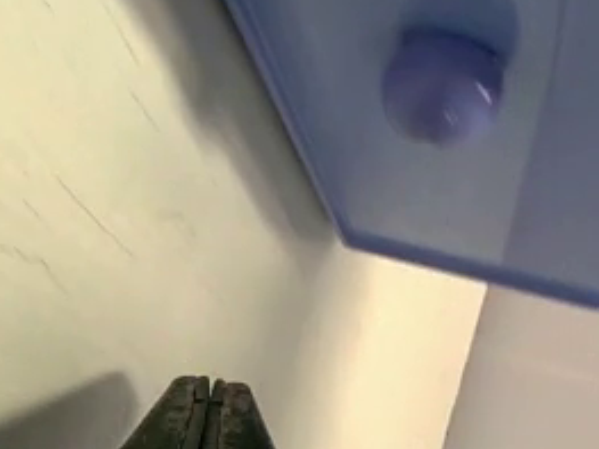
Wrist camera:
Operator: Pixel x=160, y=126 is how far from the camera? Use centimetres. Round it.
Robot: 15 cm
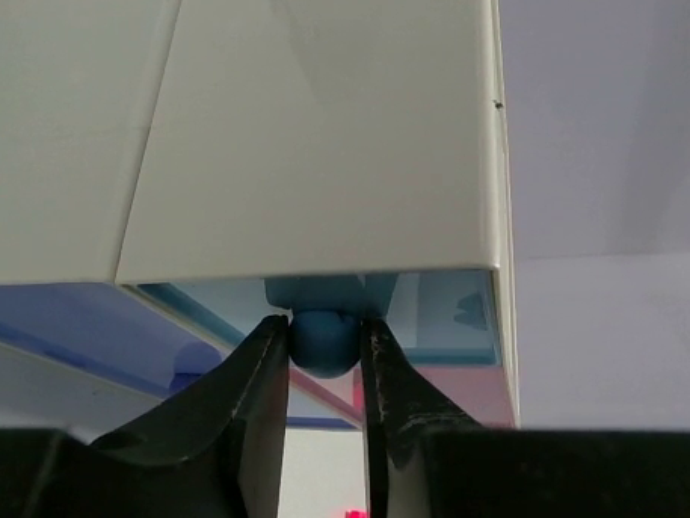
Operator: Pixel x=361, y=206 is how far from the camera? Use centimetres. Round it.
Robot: 11 cm
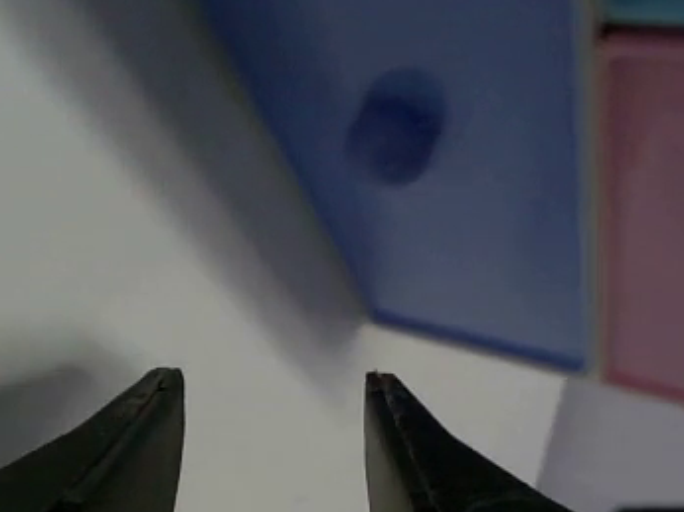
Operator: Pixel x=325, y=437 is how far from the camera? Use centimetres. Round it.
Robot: 27 cm
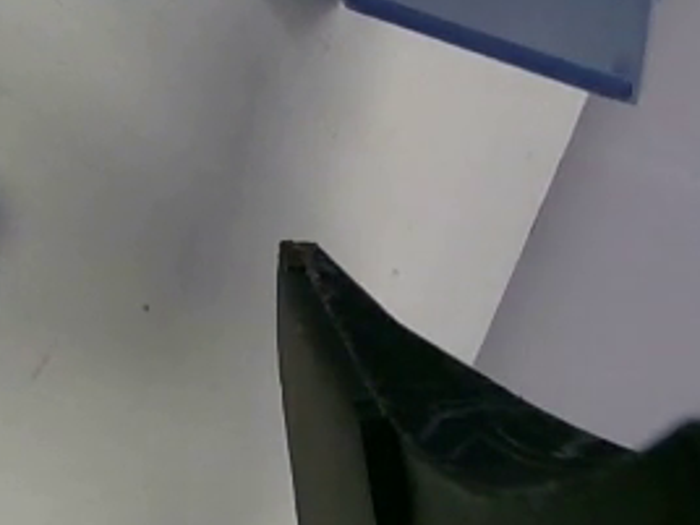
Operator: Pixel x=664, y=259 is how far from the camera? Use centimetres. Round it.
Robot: 86 cm
